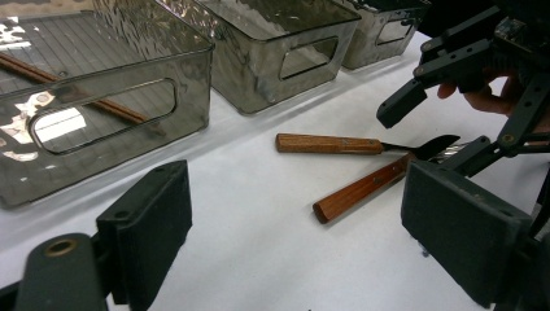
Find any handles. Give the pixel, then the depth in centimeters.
(328, 143), 25.0 centimeters
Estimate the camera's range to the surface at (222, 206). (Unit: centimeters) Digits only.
20.0
